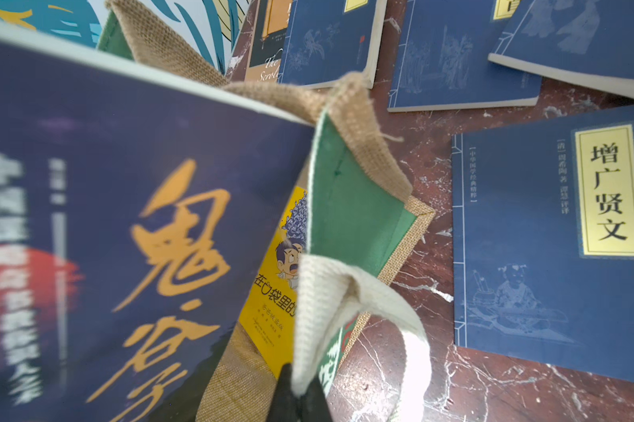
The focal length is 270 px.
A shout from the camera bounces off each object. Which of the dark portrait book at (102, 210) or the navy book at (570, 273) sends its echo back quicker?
the dark portrait book
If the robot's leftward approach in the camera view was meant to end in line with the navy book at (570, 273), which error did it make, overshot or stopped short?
overshot
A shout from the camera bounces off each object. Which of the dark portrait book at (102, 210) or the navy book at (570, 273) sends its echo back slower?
the navy book
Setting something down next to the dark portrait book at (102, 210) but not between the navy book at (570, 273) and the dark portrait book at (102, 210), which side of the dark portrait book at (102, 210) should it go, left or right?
left
